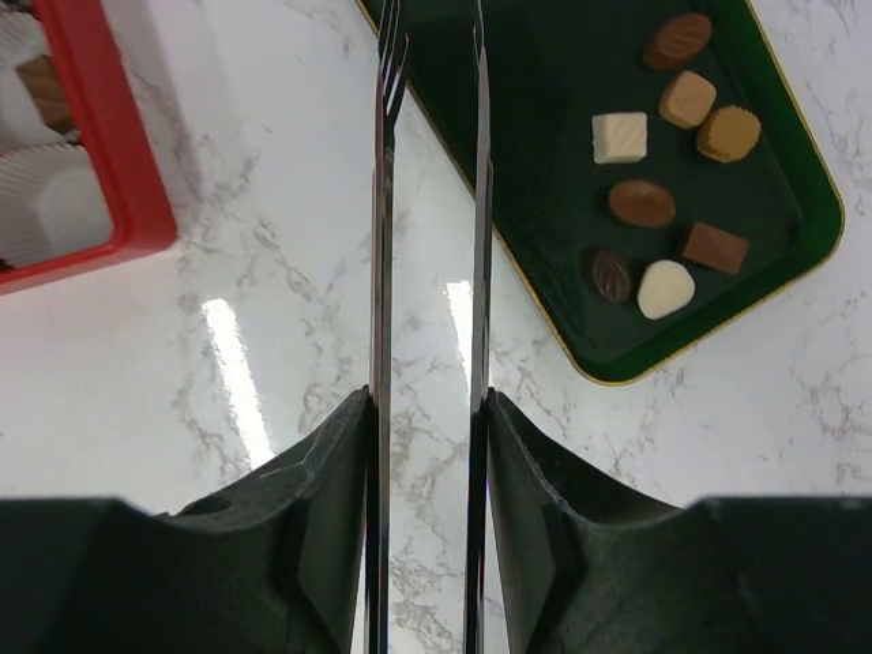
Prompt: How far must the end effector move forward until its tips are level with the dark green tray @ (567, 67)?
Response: Approx. 230 mm.

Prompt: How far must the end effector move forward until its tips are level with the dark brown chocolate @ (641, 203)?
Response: Approx. 166 mm.

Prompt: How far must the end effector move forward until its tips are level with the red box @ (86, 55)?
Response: Approx. 187 mm.

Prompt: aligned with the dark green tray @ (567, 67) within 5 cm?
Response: No.

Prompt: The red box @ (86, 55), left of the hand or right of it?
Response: Left.

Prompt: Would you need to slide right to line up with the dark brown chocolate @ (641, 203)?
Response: Yes.

